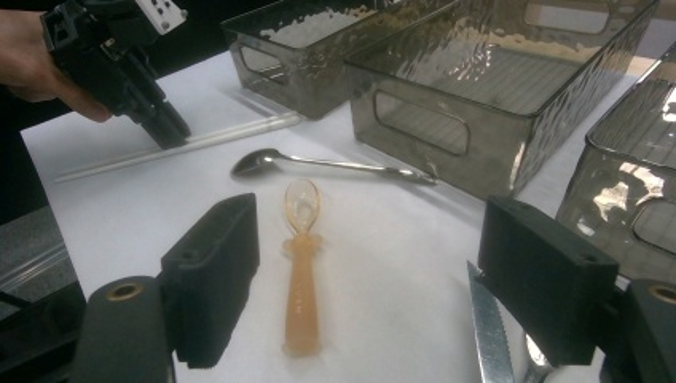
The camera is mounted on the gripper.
Query: The serrated knife blade @ x=488, y=335 — depth (inches)?
Result: 6.7
Query: What's the range from the camera to the steel spoon @ x=319, y=165 (inches)?
Result: 12.2
Query: Find the depth of the translucent amber plastic spoon @ x=300, y=264. Give it in inches.
Result: 8.8
